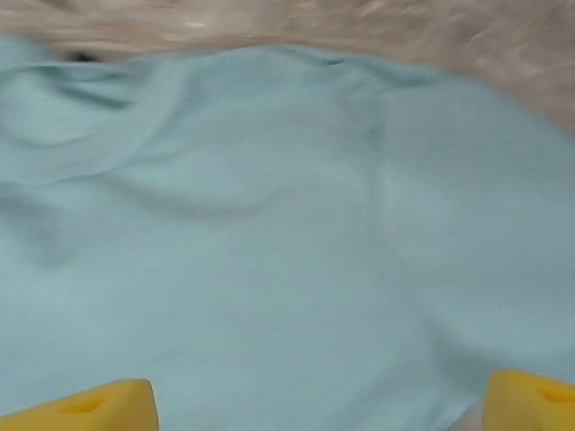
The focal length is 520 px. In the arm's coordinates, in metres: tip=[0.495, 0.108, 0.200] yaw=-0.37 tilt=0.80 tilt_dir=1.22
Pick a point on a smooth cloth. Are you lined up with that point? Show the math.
Smooth cloth: pixel (309, 239)
Spot straight below the gripper: (329, 396)
Offset right in the image ≈ -0.008 m
Offset up in the image ≈ 0.083 m
Image right, in the arm's axes = (cos(yaw), sin(yaw)) = (cos(-0.37), sin(-0.37)) = (0.932, -0.362)
Image up, in the arm's axes = (-sin(yaw), cos(yaw)) = (0.362, 0.932)
Move = offset right * image right + offset up * image up = -0.008 * (0.932, -0.362) + 0.083 * (0.362, 0.932) = (0.023, 0.080) m
Goal = tip + move = (0.495, 0.108) + (0.023, 0.080) = (0.518, 0.188) m
Distance to move = sqrt(0.023^2 + 0.080^2) = 0.083 m
Lined up (within 0.02 m)? 0.083 >= 0.02, so no
